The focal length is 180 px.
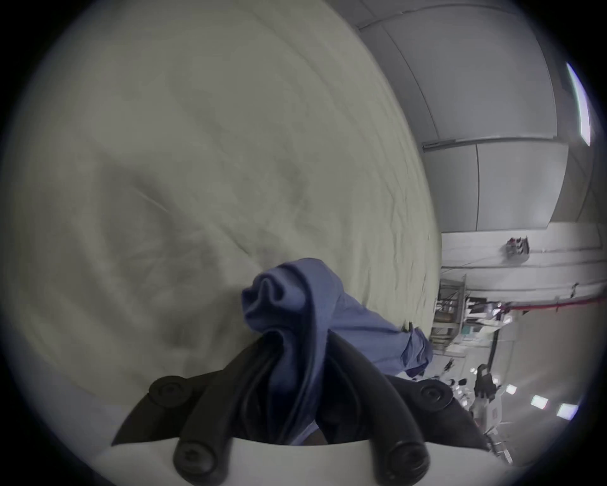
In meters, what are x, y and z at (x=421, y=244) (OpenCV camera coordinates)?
(0.366, 0.002, 0.482)

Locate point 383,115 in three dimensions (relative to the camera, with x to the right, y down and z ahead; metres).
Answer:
(0.174, -0.278, 0.299)

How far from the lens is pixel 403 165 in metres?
0.366

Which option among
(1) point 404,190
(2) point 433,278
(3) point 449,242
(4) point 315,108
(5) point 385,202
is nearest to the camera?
(4) point 315,108

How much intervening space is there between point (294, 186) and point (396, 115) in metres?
0.489

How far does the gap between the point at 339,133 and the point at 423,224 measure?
1.627 ft

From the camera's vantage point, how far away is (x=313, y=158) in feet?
0.500

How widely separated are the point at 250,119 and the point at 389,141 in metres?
0.315

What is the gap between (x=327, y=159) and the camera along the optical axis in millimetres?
167

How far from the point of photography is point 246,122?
103 millimetres

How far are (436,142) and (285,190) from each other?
59.72 inches

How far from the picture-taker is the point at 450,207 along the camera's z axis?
4.595ft

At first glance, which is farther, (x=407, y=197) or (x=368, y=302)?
(x=407, y=197)

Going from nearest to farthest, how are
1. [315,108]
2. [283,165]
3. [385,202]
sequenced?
[283,165] → [315,108] → [385,202]

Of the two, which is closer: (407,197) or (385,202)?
(385,202)

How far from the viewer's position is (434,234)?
0.790 meters

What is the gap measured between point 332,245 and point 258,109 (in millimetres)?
138

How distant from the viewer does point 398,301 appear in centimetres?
32.9

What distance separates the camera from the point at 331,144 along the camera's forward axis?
0.561 ft

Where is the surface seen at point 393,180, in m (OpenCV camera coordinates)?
(0.169, -0.118, 0.297)

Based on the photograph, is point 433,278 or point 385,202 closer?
point 385,202

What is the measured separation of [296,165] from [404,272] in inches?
12.90

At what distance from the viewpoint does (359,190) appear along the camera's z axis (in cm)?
21.0
